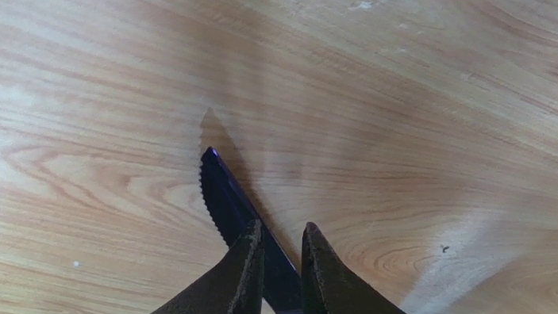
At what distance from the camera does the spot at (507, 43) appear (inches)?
4.9 inches
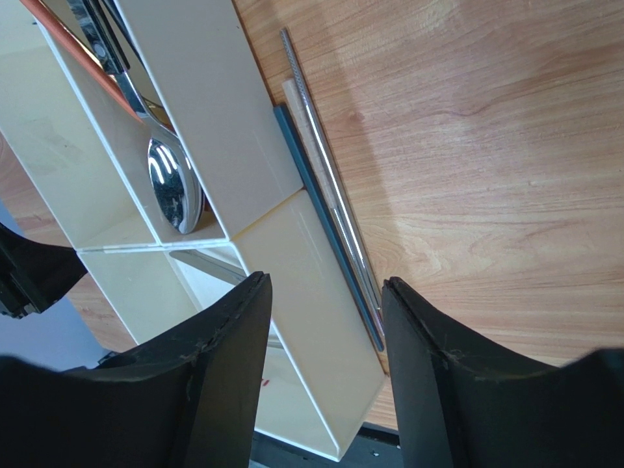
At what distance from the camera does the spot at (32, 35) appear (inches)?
12.5 inches
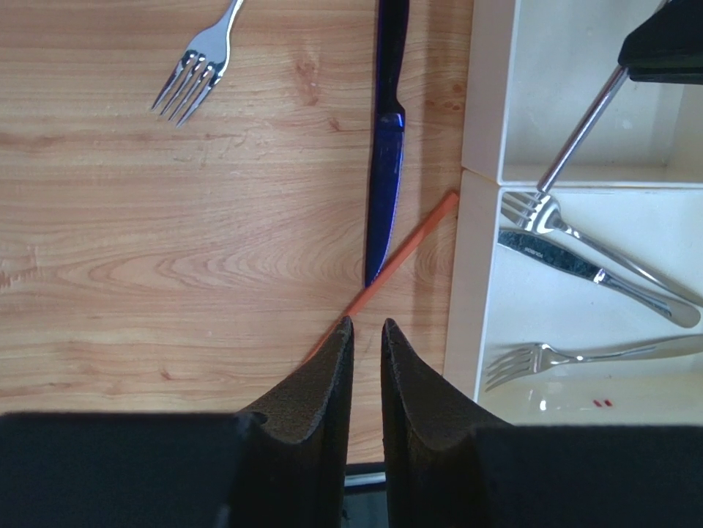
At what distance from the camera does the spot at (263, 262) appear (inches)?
12.6 inches
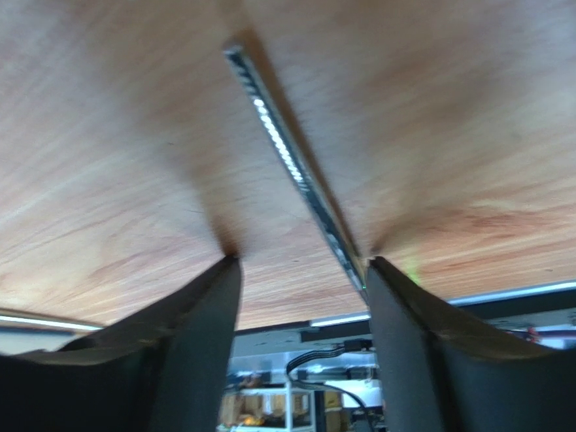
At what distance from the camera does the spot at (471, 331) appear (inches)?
3.0 inches
